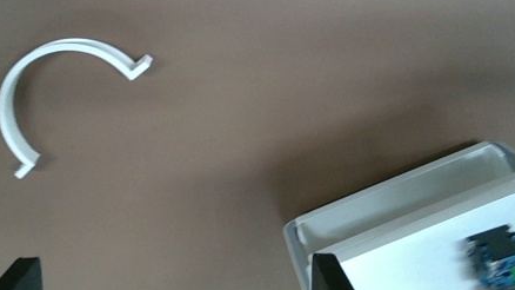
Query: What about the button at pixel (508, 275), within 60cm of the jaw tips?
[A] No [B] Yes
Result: [B]
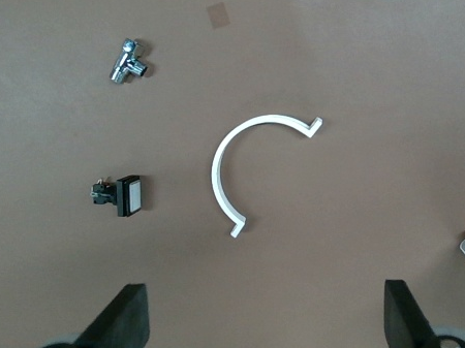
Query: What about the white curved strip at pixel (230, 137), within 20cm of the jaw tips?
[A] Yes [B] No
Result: [B]
